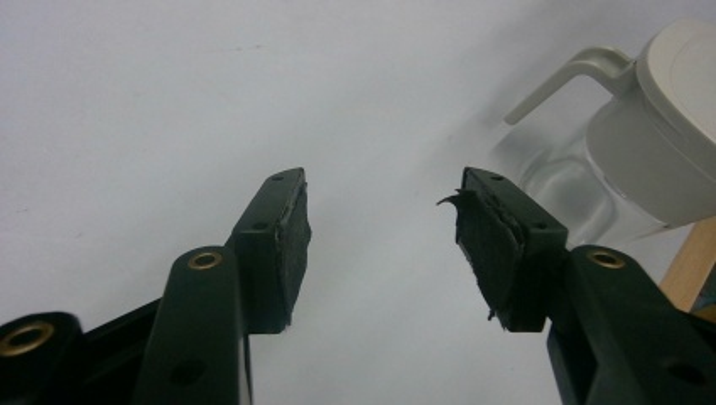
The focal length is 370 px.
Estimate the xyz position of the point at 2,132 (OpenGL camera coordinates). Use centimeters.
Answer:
(-20.1, 4.0, -20.6)

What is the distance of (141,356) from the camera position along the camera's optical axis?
6.6 cm

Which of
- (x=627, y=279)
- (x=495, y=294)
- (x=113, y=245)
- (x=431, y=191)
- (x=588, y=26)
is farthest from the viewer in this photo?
(x=588, y=26)

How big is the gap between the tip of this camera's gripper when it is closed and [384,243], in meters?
0.12

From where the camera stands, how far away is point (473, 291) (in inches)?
8.94

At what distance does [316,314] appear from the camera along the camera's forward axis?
20.3cm

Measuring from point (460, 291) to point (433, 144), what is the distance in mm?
104

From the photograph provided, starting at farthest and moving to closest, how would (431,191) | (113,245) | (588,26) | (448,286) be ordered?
(588,26), (431,191), (448,286), (113,245)

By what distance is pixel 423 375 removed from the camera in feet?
0.66

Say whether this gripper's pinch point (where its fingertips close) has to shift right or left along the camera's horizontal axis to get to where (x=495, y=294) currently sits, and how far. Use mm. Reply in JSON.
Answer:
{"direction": "right", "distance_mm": 23}

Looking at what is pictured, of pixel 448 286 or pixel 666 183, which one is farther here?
pixel 448 286

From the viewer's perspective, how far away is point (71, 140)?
0.695 ft

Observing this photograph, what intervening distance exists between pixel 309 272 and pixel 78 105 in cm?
17.4

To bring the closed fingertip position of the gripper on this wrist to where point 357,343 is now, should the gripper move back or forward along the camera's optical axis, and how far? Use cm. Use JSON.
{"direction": "forward", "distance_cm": 9.0}

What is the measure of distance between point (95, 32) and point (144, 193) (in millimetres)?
125

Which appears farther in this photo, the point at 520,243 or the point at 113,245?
the point at 113,245

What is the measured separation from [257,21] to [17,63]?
15.1cm

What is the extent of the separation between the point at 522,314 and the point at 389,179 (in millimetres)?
169

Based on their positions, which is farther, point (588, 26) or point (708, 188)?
point (588, 26)

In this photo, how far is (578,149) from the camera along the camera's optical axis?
224 millimetres

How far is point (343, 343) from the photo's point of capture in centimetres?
20.0

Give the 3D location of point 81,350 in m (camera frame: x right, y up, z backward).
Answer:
(-0.046, -0.025, -0.060)

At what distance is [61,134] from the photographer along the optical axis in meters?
0.21

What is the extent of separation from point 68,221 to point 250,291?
0.578 feet

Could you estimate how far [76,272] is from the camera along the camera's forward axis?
0.613ft

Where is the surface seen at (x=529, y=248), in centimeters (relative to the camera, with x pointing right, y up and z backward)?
(3.6, -1.0, -7.7)

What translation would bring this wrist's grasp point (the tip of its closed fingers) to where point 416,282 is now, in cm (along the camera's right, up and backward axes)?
(2.5, -4.6, -11.0)
